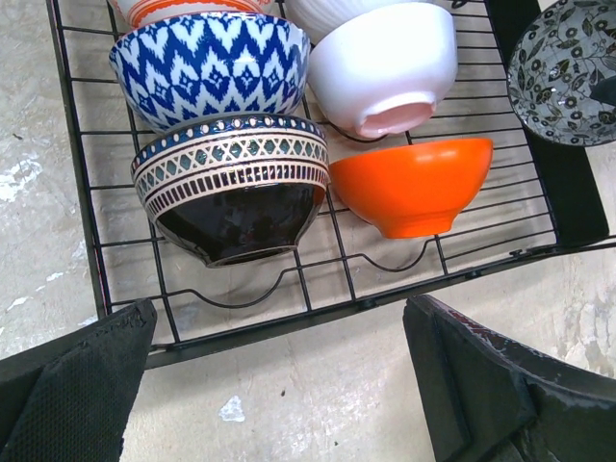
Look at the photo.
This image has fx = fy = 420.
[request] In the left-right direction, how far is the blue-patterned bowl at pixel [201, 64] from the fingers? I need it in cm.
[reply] Approximately 4.3 cm left.
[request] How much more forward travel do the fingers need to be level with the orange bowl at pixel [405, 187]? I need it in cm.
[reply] Estimated 10.8 cm.
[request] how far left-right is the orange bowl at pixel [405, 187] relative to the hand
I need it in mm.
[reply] About 66 mm right.
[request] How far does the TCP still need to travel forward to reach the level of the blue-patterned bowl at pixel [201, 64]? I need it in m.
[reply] Something like 0.111 m.
